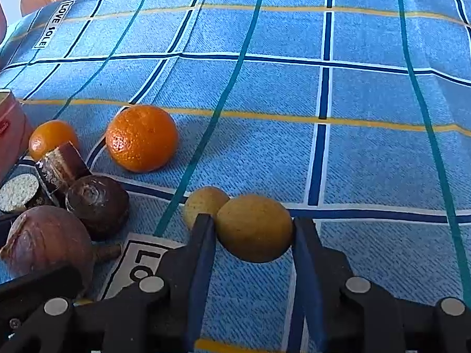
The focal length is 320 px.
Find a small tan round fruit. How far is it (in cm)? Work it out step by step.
Location: (254, 227)
Edge pixels: (216, 228), (292, 228)
Span in the image = 292 − 216 = 76 px
Actual span ≈ 2.8 cm
Distance from the camera = focal length × actual span ÷ span in the image = 320 × 2.8 ÷ 76 = 11.8 cm
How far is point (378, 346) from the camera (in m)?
0.054
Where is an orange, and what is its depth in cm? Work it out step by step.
Location: (141, 137)
Edge pixels: (141, 105), (141, 172)
Span in the image = 172 − 105 = 67 px
Actual span ≈ 4.2 cm
Distance from the camera = focal length × actual span ÷ span in the image = 320 × 4.2 ÷ 67 = 20.1 cm
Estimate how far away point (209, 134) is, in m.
0.224
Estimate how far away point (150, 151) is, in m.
0.185
